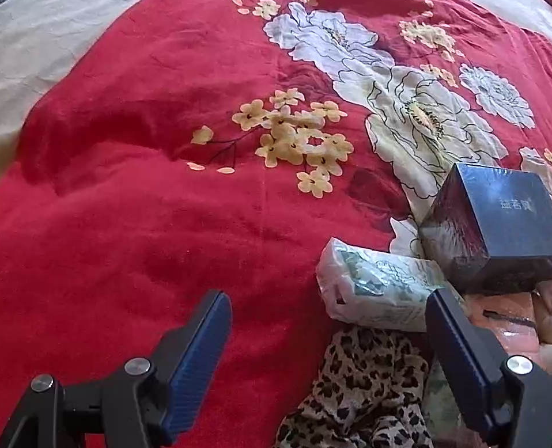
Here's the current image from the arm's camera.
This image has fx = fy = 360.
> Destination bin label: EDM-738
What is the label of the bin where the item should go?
EDM-738
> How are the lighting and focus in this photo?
Daylight-like lighting, slightly soft focus
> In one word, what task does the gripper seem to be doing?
Grasping
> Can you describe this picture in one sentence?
Two dark gripper fingers reach over a red floral cloth where a dark blue box, a pale green plastic-wrapped pack, a leopard-print fabric item and other small items are bunched together on the right.
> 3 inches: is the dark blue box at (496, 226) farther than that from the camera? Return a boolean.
True
